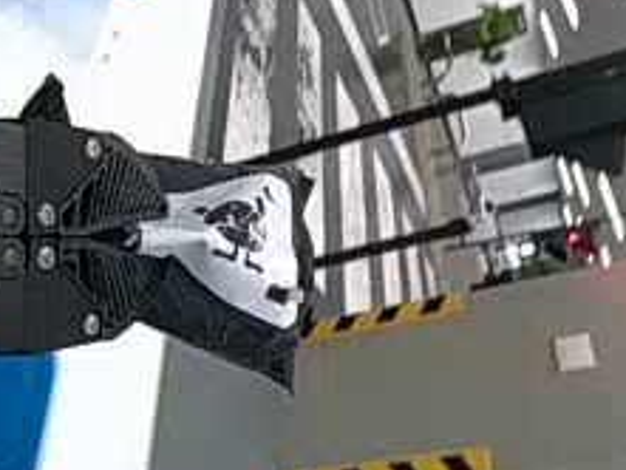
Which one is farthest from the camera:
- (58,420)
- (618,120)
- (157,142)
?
(618,120)

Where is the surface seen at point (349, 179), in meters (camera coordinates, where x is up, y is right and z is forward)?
(0.396, 0.271, 4.399)

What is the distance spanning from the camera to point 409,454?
214.0cm

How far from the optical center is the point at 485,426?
208.4 cm

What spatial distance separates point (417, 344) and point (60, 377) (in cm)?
204.3

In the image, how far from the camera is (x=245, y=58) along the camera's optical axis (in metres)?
3.063

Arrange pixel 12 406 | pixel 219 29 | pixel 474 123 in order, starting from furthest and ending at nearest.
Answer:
pixel 474 123 → pixel 219 29 → pixel 12 406

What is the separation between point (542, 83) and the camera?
6.196 ft

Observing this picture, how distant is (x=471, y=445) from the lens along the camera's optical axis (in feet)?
6.774

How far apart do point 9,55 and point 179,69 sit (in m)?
0.259

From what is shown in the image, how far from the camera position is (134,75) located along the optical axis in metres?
0.603

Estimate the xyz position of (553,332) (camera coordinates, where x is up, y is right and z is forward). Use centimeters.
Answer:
(-35.3, 87.0, 215.9)

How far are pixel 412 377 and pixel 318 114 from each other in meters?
2.230

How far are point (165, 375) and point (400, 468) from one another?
35.19 inches

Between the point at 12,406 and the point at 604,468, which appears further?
the point at 604,468

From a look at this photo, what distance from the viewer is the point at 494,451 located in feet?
6.653

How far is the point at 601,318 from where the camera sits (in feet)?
6.934

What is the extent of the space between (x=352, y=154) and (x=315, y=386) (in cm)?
252.4

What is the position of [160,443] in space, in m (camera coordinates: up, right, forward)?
(-0.573, -0.417, 1.725)

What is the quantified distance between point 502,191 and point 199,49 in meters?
7.939

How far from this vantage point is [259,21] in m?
3.361

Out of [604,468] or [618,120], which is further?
[604,468]

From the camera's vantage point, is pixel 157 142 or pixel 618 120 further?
pixel 618 120
